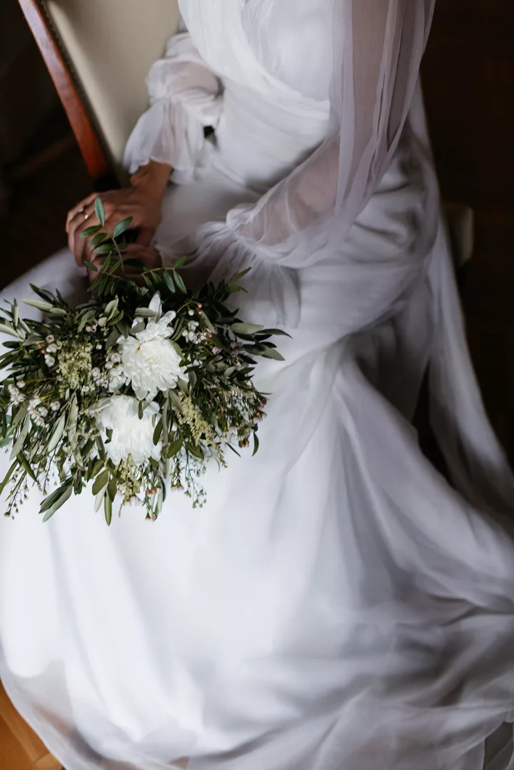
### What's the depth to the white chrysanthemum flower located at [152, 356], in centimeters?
About 126.4 centimeters.

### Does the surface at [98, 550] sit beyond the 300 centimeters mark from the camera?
no

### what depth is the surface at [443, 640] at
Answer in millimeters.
About 1635 millimeters from the camera.

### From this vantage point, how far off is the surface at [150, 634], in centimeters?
Approximately 158.3 centimeters.

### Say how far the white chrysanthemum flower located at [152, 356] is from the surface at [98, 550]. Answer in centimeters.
It's about 42.1 centimeters.

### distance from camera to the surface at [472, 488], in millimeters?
The depth is 1784 millimeters.

